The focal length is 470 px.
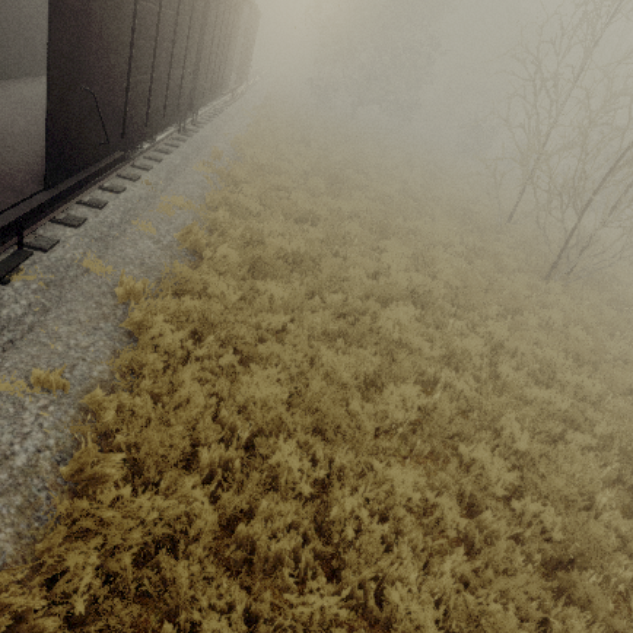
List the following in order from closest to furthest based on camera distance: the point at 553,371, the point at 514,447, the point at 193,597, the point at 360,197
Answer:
the point at 193,597
the point at 514,447
the point at 553,371
the point at 360,197

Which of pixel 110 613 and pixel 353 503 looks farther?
pixel 353 503

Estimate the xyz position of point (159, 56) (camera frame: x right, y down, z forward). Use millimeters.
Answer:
(-2816, -4657, 8014)

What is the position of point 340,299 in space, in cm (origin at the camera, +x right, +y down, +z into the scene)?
(39, -31, 833)

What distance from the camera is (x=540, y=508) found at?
5.16 metres

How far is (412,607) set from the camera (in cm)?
353

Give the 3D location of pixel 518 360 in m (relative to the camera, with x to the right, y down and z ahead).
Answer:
(3.49, 0.76, 8.51)

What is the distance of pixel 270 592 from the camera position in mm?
3687

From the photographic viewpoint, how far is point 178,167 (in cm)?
1201

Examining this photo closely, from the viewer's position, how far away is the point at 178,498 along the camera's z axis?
407 cm

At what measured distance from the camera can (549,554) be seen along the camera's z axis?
5.06m

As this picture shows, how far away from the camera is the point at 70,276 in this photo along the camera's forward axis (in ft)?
19.9

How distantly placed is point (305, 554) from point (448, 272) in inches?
321

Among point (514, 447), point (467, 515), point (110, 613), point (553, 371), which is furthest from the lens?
point (553, 371)

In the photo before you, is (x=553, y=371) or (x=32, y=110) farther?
(x=553, y=371)

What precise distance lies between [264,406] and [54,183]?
3.50 metres

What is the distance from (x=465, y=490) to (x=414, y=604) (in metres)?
2.08

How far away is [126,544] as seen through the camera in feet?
11.3

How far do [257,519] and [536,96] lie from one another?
1716cm

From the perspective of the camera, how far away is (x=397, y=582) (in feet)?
12.6

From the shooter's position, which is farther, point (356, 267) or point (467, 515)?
point (356, 267)

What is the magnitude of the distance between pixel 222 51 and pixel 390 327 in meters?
12.6
